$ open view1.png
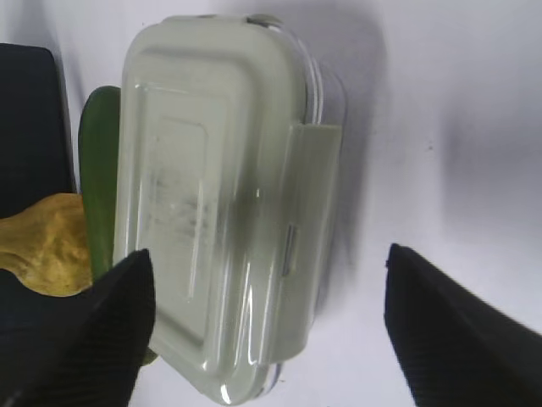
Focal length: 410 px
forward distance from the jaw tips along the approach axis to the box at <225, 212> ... 1.0 inches.
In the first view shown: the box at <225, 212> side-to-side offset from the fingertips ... 0.6 inches to the left.
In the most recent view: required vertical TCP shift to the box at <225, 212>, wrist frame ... 0.3 inches up.
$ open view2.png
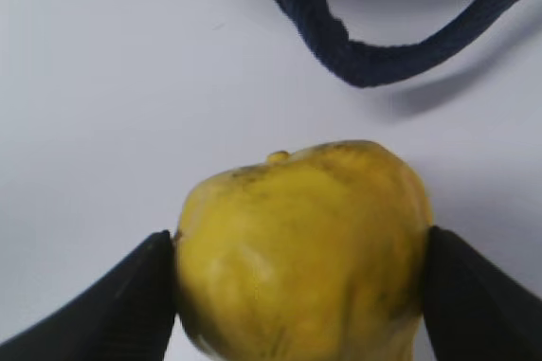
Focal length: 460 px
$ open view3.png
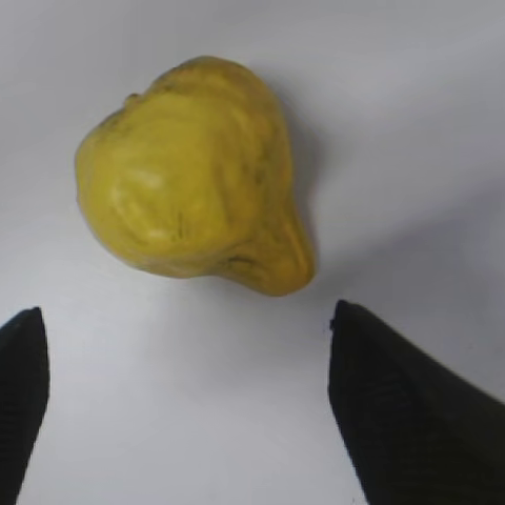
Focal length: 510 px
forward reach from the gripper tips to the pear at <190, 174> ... 1.0 inches.
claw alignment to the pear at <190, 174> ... 0.1 inches to the right, 1.3 inches up.
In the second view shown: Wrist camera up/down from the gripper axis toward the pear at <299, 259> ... Up.
